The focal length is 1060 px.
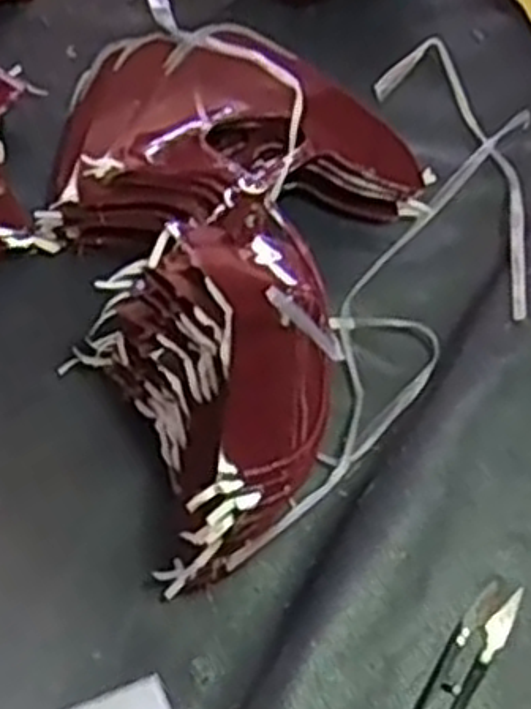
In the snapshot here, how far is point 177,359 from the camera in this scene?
0.531 meters

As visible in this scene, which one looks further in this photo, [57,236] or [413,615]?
[57,236]

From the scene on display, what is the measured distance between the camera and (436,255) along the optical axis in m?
0.670

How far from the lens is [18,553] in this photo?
0.556 m

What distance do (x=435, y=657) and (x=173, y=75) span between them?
0.380 metres

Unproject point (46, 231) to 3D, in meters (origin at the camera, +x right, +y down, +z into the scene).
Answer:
(-0.132, -0.074, 0.635)

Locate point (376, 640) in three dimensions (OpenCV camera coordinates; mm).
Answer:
(54, 139, 514)

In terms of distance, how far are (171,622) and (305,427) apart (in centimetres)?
12.6

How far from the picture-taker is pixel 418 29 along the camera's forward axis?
2.480ft

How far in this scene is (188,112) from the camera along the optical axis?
0.648 m

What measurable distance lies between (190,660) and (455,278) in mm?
280

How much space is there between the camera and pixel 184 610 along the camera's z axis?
53.9cm

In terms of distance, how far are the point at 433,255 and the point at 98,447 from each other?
245mm

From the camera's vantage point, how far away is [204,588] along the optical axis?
0.545m

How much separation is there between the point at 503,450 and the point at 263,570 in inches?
5.69

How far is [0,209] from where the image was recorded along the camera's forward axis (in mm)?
638

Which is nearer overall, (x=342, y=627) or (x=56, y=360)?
(x=342, y=627)

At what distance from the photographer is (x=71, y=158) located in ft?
2.092

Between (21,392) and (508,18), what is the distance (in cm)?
43.2

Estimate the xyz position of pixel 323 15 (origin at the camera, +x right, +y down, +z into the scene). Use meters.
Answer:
(0.040, -0.237, 0.751)
